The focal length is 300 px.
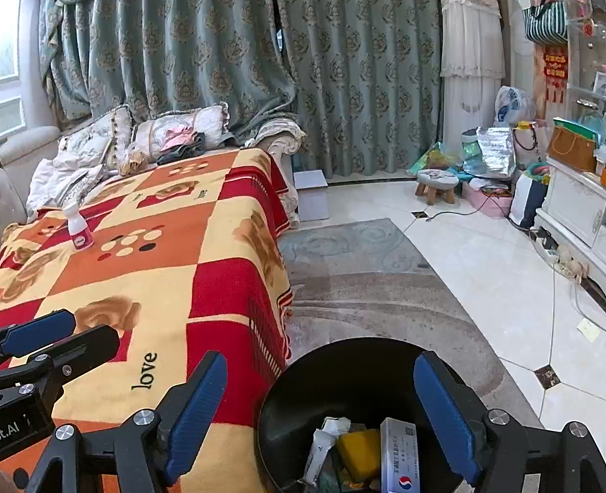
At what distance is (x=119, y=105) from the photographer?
1.70 meters

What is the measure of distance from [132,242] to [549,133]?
2071 millimetres

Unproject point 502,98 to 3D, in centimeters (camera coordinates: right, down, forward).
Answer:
(129.9, -103.6, 151.5)

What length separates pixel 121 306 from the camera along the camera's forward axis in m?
0.37

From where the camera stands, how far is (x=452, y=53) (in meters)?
1.62

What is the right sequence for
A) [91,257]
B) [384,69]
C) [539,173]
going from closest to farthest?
1. [91,257]
2. [539,173]
3. [384,69]

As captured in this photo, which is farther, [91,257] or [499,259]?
[499,259]

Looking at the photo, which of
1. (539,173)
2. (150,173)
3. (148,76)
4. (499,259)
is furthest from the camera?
(148,76)

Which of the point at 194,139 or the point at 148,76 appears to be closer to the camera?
the point at 194,139

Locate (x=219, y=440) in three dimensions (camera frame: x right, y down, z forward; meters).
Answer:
(-0.071, 0.157, 0.203)

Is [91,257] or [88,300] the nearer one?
[88,300]

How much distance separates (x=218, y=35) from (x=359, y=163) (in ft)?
4.58

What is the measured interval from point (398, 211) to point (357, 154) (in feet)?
2.42

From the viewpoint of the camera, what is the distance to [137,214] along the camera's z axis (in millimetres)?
671

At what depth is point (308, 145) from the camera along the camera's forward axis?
2057 mm

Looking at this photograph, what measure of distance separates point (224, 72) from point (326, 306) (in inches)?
62.74

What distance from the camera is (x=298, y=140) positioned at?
1347 millimetres

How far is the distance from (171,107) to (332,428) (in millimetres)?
2034

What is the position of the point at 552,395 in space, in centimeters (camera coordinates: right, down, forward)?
(74.3, 41.8, 58.1)

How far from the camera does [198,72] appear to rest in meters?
1.65

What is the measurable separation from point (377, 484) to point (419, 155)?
237.7 cm

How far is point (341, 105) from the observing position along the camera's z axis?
1.97 meters

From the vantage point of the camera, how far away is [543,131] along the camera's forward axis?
1.29 m
